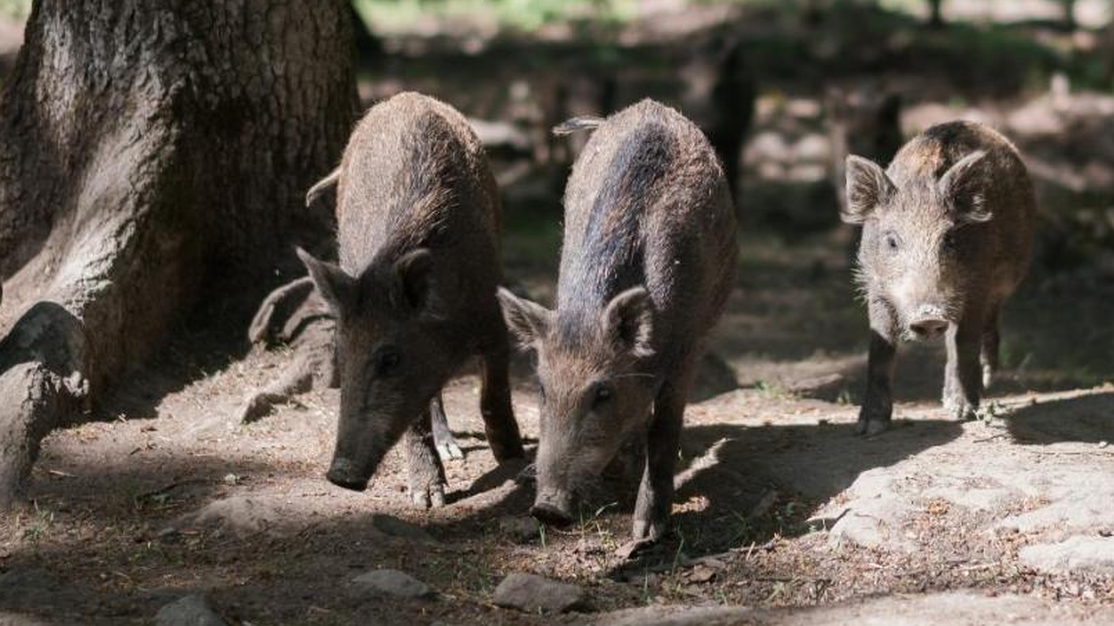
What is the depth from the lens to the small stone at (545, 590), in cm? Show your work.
Edges: (495, 587), (587, 603)
Actual span across the line of sight ≈ 26.5 cm
Span in the image = √((587 − 495)² + (603 − 587)²) = 93 px
Focal length ≈ 1720 px
Depth = focal length × actual span / span in the image = 1720 × 26.5 / 93 = 490.1 cm
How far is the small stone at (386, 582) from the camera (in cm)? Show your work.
Edges: (351, 580), (431, 591)
Actual span across the line of sight ≈ 23.3 cm
Span in the image = √((431 − 351)² + (591 − 580)²) = 81 px
Depth = focal length × actual span / span in the image = 1720 × 23.3 / 81 = 494.8 cm
